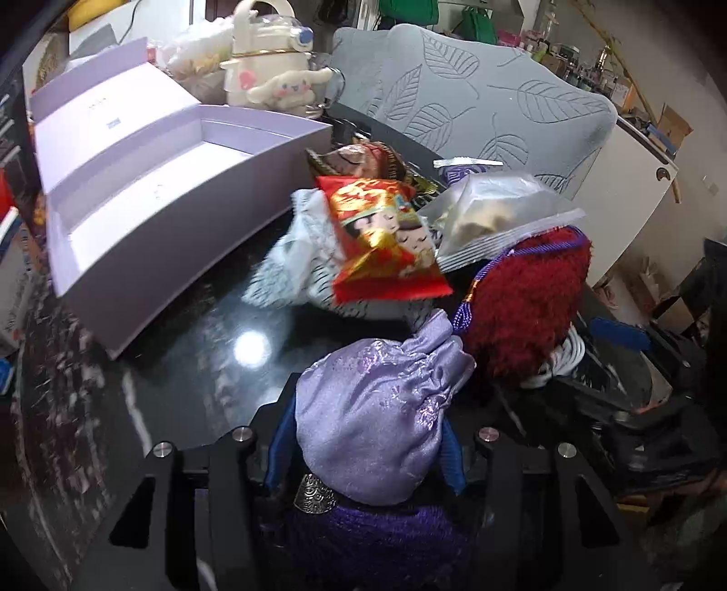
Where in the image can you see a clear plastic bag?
[495, 218]

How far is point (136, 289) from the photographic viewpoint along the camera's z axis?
11.6cm

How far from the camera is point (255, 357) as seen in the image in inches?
5.29

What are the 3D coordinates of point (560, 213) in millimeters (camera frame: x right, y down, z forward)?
(106, -50, 115)

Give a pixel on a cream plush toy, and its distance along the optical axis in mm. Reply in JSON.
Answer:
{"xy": [275, 82], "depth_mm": 195}

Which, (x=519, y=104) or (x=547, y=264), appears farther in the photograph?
(x=519, y=104)

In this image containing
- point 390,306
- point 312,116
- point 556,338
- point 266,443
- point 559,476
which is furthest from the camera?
point 312,116

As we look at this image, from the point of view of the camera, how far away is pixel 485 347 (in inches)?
4.20

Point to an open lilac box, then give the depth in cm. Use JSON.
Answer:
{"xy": [150, 205], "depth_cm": 19.2}

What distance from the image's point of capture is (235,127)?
23.5cm

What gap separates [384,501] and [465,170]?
21.8 centimetres

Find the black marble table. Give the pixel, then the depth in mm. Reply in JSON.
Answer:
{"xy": [182, 364], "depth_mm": 125}

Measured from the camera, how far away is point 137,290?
11.7 centimetres

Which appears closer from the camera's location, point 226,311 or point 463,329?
point 463,329

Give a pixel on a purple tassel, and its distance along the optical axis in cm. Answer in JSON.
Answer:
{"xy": [364, 532], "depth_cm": 9.0}

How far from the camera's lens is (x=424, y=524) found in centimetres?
9.4

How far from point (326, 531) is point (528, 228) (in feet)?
0.557

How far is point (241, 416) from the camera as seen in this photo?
0.116m

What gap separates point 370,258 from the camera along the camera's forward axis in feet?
0.341

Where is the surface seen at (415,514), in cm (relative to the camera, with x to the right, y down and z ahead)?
(2.4, 9.1, 9.7)

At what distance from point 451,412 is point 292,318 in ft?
0.320

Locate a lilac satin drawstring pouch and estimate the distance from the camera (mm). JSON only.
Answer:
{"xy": [377, 409], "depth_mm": 79}

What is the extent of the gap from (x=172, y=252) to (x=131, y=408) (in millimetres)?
90
